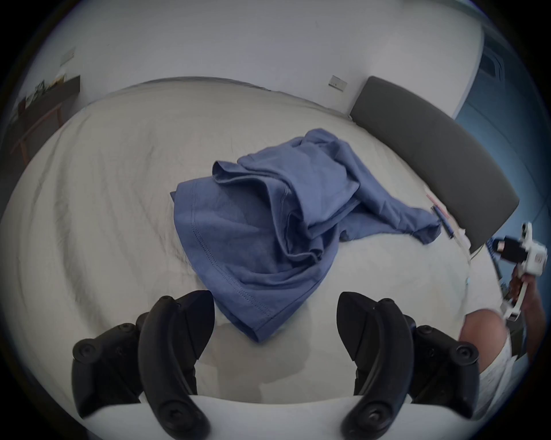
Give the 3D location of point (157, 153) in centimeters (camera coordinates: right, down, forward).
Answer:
(-18.2, -10.4, 19.4)

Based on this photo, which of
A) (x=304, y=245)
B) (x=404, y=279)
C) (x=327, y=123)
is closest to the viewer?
(x=304, y=245)

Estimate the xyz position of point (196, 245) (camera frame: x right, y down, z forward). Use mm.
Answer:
(-68, 21, 128)

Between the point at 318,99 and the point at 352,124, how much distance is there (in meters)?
0.403

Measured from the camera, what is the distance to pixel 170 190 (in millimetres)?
162

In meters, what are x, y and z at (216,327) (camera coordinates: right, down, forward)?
(-0.044, 0.079, 0.099)

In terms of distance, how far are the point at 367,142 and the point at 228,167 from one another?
80.3 centimetres

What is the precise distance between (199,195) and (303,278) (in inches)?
4.58

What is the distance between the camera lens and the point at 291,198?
147mm

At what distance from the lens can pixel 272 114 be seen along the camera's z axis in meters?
0.455

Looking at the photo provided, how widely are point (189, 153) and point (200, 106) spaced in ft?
0.939

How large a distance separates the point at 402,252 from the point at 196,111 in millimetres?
558

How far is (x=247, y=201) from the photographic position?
0.480ft

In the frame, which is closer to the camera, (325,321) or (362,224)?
(325,321)

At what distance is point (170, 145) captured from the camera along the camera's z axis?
8.42 inches

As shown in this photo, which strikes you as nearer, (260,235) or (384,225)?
(260,235)

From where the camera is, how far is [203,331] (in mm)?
79

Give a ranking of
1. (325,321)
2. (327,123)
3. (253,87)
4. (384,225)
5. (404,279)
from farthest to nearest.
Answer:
(253,87) > (327,123) > (384,225) > (404,279) > (325,321)

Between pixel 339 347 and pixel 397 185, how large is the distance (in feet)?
1.690

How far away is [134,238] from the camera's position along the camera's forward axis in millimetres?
115

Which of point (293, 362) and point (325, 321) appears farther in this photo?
point (325, 321)

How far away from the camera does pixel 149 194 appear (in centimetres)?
14.9

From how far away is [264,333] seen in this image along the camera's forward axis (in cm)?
9.9
